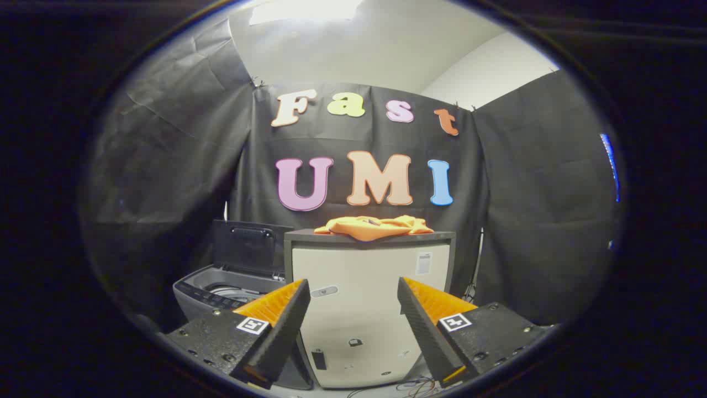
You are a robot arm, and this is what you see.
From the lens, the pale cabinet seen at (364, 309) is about 34.8 centimetres away.
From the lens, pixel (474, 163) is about 98.7 centimetres away.
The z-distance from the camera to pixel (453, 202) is 96.1 centimetres.
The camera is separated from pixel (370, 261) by 36.2 centimetres.
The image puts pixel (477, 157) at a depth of 100.1 centimetres.
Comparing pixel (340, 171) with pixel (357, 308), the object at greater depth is pixel (340, 171).
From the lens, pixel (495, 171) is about 94.4 centimetres away.
